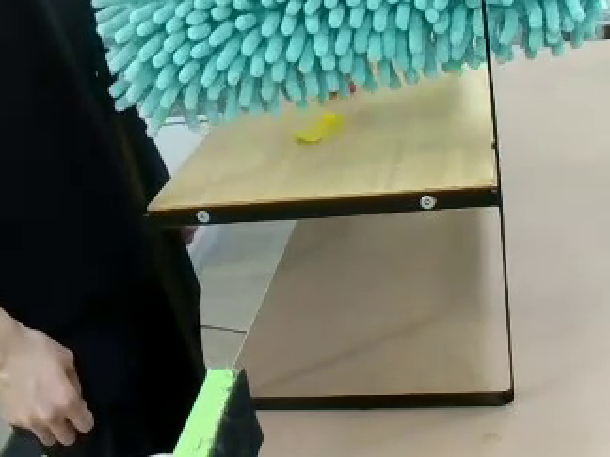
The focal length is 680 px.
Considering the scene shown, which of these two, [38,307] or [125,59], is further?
[38,307]

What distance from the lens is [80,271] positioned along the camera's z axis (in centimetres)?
63.0

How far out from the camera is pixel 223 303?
212.8 centimetres

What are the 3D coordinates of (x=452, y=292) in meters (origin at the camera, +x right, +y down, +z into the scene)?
(0.117, 0.052, 0.534)

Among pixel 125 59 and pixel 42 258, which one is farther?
pixel 42 258

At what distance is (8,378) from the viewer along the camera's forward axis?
0.562 metres

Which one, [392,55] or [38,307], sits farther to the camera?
[38,307]

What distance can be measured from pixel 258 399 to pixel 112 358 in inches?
10.44

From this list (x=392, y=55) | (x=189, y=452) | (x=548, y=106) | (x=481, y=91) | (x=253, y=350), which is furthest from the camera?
(x=548, y=106)

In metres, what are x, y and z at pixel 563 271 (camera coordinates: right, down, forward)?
(0.208, 0.038, 0.525)

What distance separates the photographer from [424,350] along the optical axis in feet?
1.581

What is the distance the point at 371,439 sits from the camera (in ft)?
1.372

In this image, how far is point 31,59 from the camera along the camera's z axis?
21.51 inches

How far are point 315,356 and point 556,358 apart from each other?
17.4cm

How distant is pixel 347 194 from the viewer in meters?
0.360

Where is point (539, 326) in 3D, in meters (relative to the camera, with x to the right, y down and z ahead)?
(0.169, 0.074, 0.475)

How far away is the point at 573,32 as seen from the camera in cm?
32.8

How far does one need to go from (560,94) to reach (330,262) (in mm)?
438

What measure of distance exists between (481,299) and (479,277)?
0.101ft

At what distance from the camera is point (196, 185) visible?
1.326 ft

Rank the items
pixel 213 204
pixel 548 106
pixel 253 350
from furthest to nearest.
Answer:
pixel 548 106 > pixel 253 350 > pixel 213 204

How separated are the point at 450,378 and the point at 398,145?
0.543 feet

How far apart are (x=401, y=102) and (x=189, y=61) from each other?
17.8 centimetres
